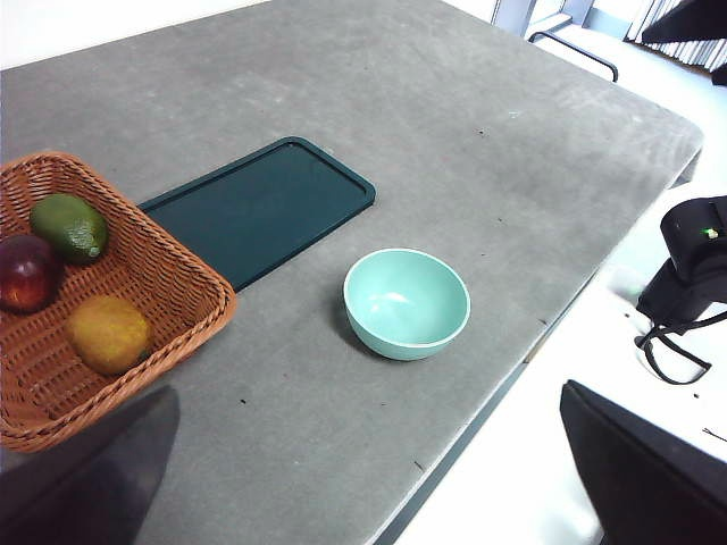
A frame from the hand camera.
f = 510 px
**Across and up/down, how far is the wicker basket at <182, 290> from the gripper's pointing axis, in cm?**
To center the wicker basket at <182, 290> on the tool axis, the gripper moves 17 centimeters to the left and 11 centimeters down.

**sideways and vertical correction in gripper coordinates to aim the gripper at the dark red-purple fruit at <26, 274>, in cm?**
To center the dark red-purple fruit at <26, 274> on the tool axis, the gripper moves 29 centimeters to the left and 8 centimeters down.

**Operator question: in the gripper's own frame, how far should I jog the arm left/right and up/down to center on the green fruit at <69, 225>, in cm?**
To line the gripper up with the green fruit at <69, 225> in its own frame, it should move 28 centimeters to the left and 5 centimeters down.

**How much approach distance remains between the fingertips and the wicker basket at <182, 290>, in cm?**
The wicker basket at <182, 290>: 33 centimeters.

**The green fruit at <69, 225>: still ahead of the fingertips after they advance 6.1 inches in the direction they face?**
yes

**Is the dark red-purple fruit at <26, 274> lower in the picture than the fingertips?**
No.

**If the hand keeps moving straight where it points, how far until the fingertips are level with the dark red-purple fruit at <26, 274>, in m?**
0.30 meters more.

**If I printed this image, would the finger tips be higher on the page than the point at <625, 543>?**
Yes.

